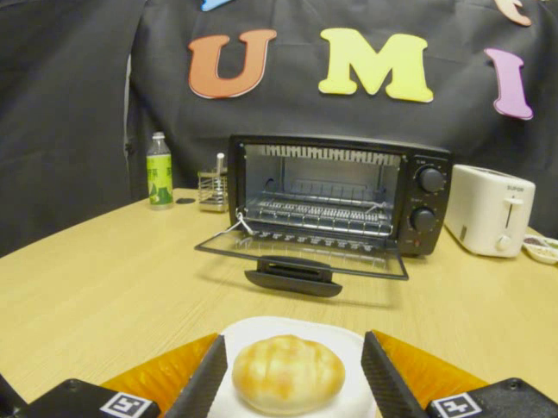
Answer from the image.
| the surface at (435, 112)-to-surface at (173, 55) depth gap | 0.106 metres |
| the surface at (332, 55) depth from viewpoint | 0.728 metres |
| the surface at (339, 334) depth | 0.230 metres |
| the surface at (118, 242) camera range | 0.434 metres |
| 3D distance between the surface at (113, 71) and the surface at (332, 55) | 0.753 metres |
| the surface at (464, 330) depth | 0.220 metres |
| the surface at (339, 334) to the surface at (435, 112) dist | 0.770 metres |
